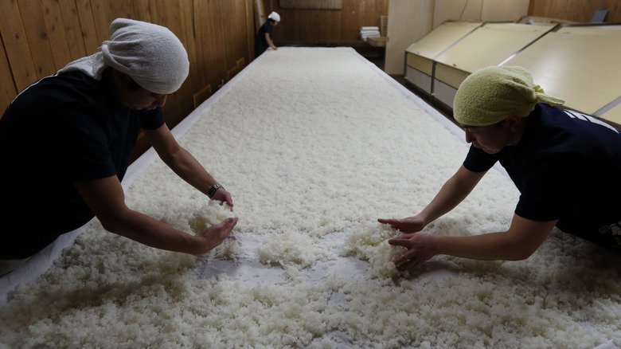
The length of the yellow head wrap at (497, 96) is what? Roughly is fine.
Answer:
approximately 0.3 m
Guess the length of the white head wrap at (139, 56). Roughly is fine.
Answer:
approximately 0.4 m
